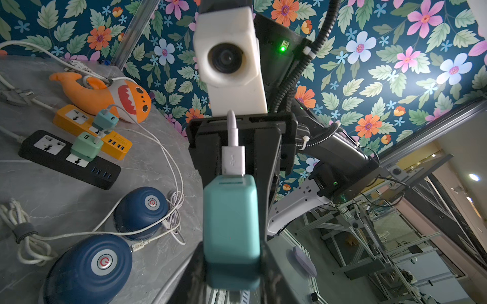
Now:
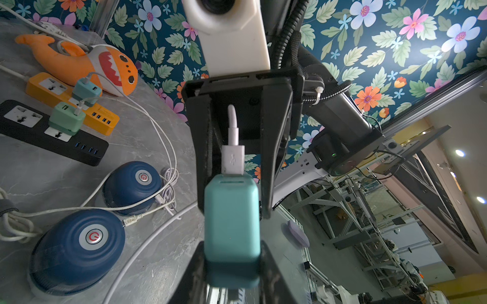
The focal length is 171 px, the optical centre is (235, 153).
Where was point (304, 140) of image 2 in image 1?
[308, 165]
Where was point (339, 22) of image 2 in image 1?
[337, 57]
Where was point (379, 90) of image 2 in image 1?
[379, 118]
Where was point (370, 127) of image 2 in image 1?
[366, 158]
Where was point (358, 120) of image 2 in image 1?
[352, 153]
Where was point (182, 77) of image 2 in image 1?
[191, 104]
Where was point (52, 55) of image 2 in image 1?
[79, 89]
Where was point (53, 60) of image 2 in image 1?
[79, 93]
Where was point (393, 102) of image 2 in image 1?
[394, 130]
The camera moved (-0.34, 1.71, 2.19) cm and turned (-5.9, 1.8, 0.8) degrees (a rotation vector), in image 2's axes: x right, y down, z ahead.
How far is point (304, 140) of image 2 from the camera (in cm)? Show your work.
Same point in image 1: (308, 165)
Lens distortion: small
Without the rotation = (308, 165) rotated by (5.9, -1.8, -0.8) degrees = (302, 146)
Shift in y = 146 - 140 = 6 px, too small to triangulate
Depth: about 71.3 cm
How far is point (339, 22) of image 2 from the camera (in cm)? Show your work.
Same point in image 1: (337, 57)
Lens distortion: small, but non-square pixels can throw off triangulation
Depth: about 54.3 cm
